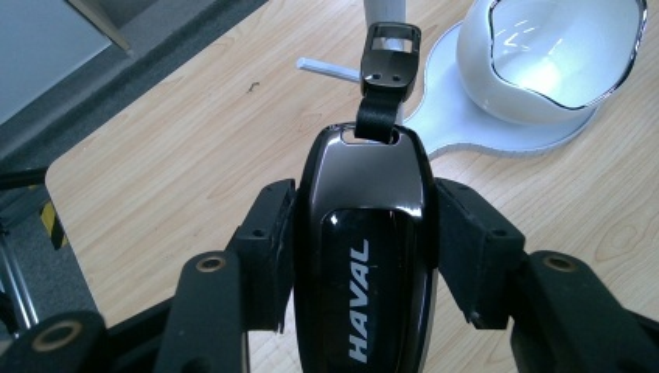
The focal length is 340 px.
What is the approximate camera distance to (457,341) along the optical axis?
0.285 meters

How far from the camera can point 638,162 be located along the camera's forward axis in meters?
0.303

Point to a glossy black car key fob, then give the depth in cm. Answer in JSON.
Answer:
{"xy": [366, 257], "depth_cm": 9.1}

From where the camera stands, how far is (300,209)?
96 mm

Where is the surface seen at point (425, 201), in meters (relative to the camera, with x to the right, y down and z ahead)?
(0.027, 0.004, 0.093)

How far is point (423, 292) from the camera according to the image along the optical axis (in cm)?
9.2

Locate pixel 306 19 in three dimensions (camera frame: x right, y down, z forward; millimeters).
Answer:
(-27, -211, 424)

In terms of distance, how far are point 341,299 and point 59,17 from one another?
146.4cm

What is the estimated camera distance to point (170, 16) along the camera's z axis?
1.327m

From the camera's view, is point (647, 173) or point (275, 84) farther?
point (275, 84)

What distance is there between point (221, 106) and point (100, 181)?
17.1 centimetres

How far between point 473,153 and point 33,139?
1535 millimetres

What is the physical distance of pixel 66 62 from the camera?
1207 mm

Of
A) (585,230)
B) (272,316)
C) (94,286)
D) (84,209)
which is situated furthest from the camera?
(84,209)

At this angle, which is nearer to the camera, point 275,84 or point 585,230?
point 585,230

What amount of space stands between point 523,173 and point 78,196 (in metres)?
0.491

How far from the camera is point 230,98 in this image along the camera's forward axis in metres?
0.406

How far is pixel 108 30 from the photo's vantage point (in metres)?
1.214
